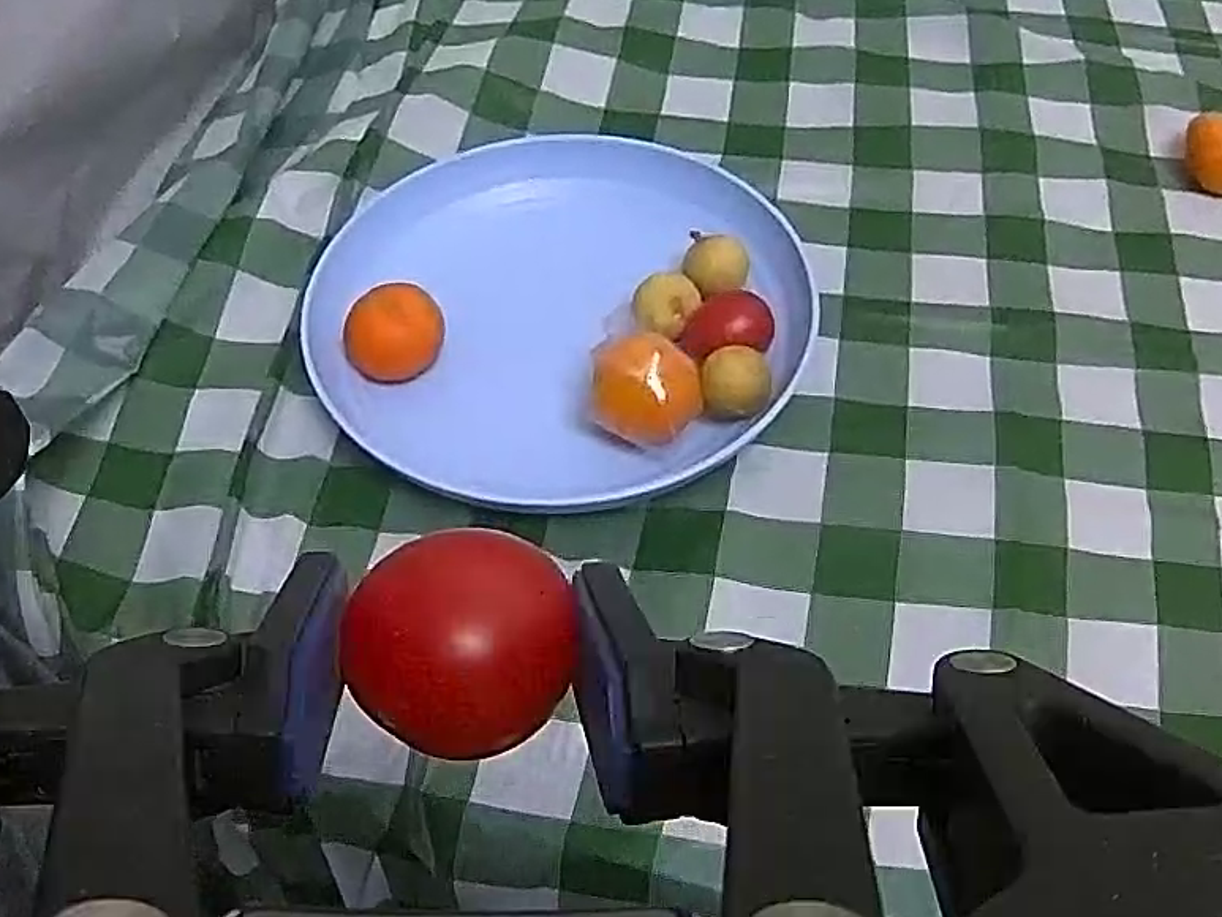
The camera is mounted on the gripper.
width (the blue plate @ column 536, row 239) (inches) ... 8
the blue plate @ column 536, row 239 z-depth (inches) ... 19
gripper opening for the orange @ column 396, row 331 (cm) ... 4
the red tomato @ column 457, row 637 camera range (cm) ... 12
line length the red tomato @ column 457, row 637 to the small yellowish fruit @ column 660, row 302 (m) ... 0.33
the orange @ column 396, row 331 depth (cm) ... 44
